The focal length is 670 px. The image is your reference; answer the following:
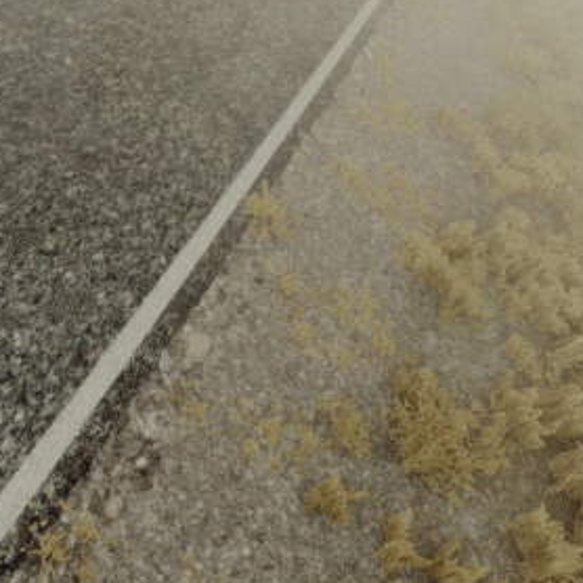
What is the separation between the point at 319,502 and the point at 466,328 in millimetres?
2506

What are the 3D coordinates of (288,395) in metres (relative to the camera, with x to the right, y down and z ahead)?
(-0.03, 0.78, 5.71)

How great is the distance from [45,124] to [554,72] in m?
10.2

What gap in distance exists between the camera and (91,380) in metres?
4.84

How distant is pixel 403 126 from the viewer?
28.8ft

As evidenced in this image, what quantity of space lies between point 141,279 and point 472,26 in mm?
9318

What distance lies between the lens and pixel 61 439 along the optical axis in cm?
455

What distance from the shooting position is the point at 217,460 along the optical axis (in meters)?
5.14

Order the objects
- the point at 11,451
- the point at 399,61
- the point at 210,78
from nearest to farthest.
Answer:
the point at 11,451
the point at 210,78
the point at 399,61

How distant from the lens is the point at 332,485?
5217mm

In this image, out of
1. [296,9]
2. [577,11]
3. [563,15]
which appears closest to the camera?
[296,9]

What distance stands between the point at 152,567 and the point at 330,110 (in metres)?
5.59

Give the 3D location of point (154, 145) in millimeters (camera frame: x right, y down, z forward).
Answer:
(-1322, -1415, 6257)

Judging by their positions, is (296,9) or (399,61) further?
(399,61)

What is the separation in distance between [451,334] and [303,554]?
9.16 feet

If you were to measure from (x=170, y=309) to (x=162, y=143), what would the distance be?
1.79m

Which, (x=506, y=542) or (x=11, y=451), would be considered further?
(x=506, y=542)

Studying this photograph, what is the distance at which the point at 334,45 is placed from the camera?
8962mm

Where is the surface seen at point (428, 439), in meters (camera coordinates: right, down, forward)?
(1.07, 1.09, 5.66)

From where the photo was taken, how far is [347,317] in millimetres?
6463

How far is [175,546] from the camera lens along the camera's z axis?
4708 millimetres

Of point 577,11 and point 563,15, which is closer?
point 563,15

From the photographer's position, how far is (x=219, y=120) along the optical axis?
6913 mm
